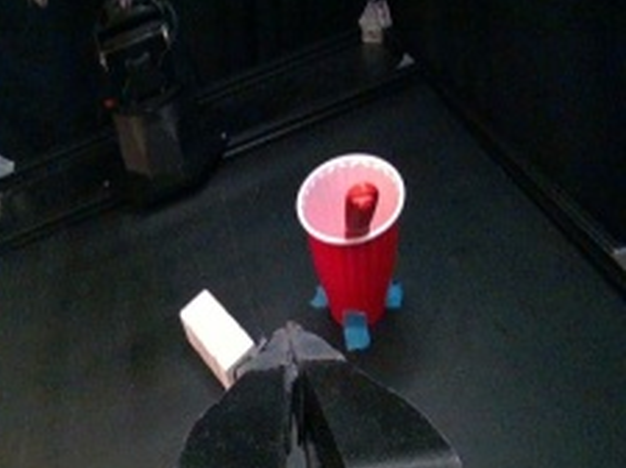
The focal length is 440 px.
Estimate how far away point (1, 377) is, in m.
0.530
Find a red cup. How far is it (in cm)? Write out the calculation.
Pixel: (354, 271)
Endpoints: (310, 238), (396, 238)
Apparent size = 396 - 310 = 86 px
Real size ≈ 8.1 cm
Depth = focal length × real size / apparent size = 440 × 8.1 / 86 = 41.4 cm
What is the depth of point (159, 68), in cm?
61.4
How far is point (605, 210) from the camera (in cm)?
44.6
